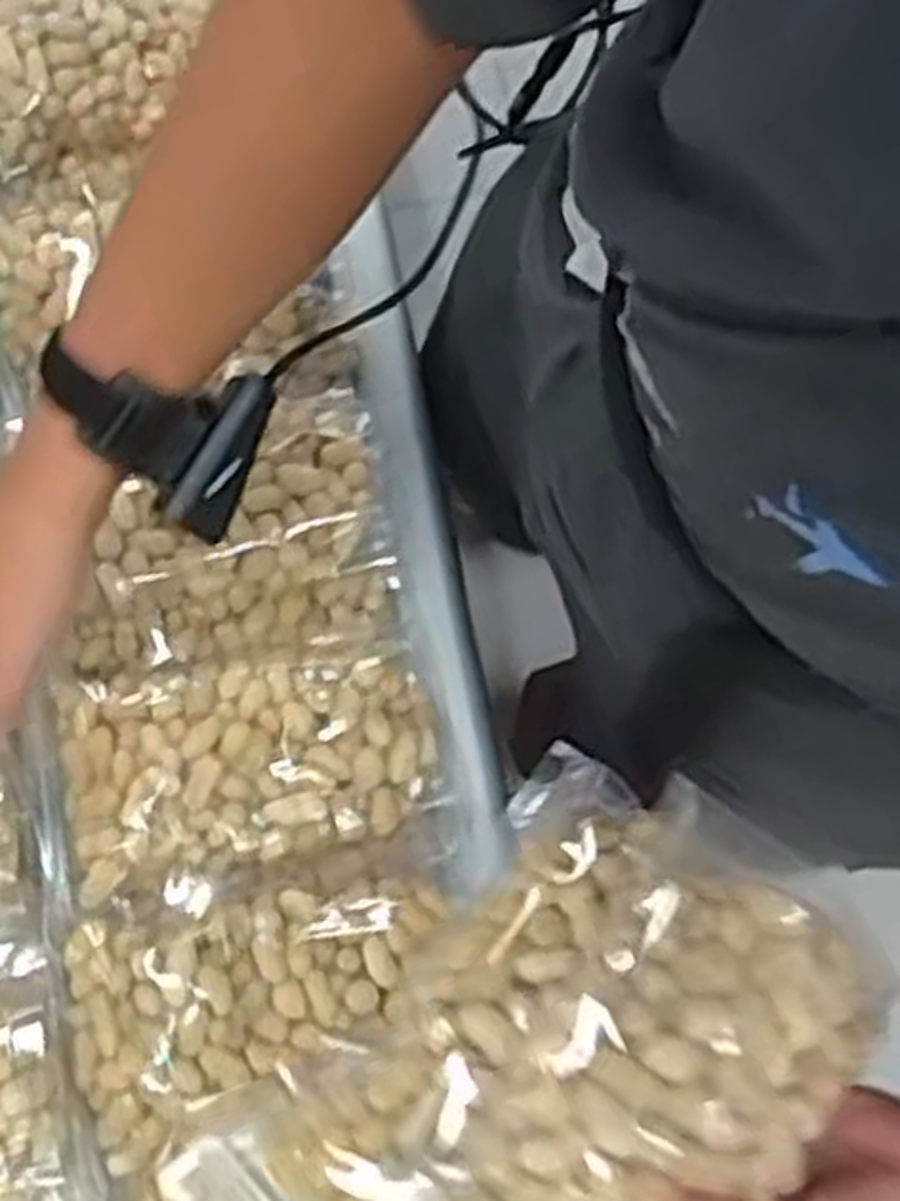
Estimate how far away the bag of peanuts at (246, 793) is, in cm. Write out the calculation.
Edges: (64, 796), (438, 746)
Physical span: about 19.4 cm
Apparent span = sqrt((438 - 64)^2 + (796 - 746)^2) = 377 px
Focal length: about 1370 px
Distance = focal length * physical span / apparent span = 1370 * 19.4 / 377 = 70.5 cm
